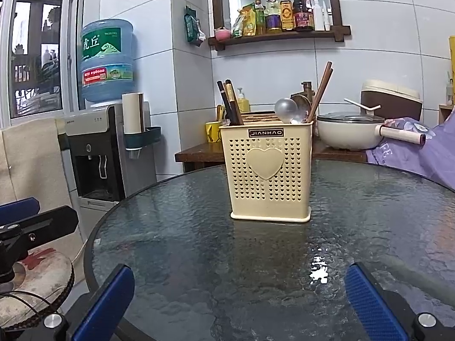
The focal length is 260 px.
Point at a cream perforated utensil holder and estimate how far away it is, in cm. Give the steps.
Pixel: (266, 156)
Edges: (227, 171), (310, 172)
Size in pixels = √((310 - 227)² + (172 - 171)²) = 83 px
Real size ≈ 13.3 cm
Depth = focal length · real size / size in pixels = 260 · 13.3 / 83 = 41.7 cm
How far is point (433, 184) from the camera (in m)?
0.528
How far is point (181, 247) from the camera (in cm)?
37.7
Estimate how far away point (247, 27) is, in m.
1.213
